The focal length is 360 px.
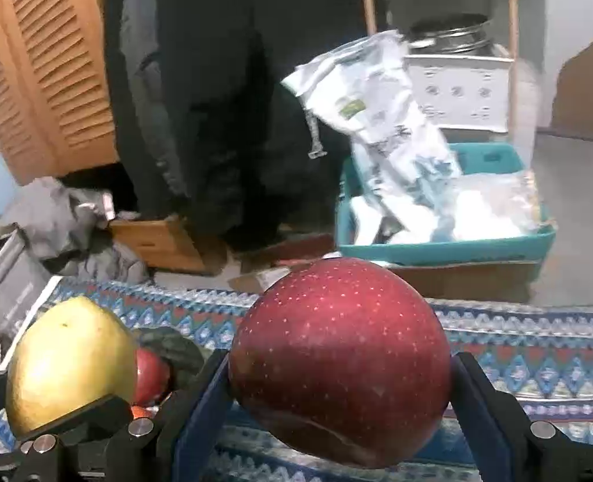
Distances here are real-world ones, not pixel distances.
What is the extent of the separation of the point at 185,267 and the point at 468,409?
1.036 meters

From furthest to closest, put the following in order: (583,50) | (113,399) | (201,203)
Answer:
(583,50), (201,203), (113,399)

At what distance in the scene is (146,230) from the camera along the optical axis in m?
0.989

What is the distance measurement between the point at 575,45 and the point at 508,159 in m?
1.026

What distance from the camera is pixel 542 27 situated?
688 mm

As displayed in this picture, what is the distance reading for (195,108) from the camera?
0.533 meters

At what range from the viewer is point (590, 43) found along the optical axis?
932 mm

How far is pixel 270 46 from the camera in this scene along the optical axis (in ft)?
1.735

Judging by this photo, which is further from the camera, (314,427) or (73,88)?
(73,88)

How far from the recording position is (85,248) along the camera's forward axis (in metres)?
0.910

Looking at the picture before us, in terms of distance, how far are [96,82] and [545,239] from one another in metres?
0.941

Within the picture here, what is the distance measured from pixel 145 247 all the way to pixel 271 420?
104.7 centimetres

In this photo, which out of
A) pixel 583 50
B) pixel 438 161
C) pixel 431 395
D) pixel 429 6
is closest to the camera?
pixel 431 395

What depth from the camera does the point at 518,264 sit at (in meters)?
0.492

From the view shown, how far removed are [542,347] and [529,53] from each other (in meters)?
0.881

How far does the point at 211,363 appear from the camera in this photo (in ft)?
0.348

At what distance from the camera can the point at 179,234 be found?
944mm

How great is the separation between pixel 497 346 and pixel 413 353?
31.5cm

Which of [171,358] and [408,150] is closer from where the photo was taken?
[171,358]

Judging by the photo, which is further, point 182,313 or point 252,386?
point 182,313

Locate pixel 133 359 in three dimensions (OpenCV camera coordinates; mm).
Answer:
(-74, 51, 142)

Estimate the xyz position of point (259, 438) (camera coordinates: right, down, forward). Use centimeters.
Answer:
(-4.2, 19.3, 31.7)

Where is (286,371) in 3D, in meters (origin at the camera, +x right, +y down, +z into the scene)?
(-0.003, 0.034, 0.090)
